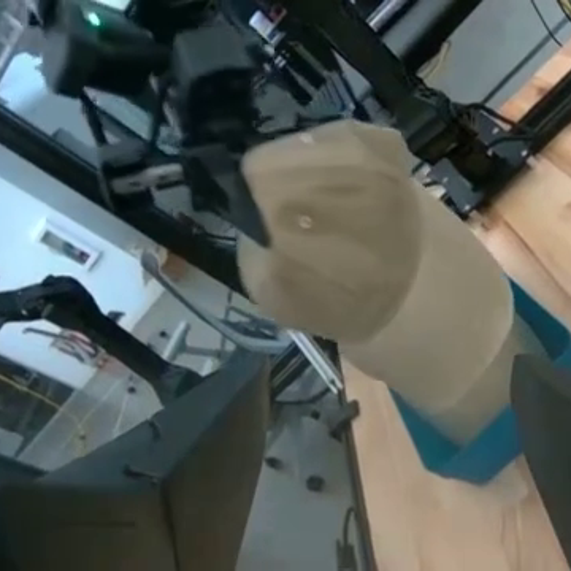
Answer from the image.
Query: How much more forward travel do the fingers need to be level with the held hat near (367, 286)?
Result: Roughly 22.8 centimeters.
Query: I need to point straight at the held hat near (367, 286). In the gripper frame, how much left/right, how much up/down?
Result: Right 0.2 centimeters / down 6.3 centimeters.
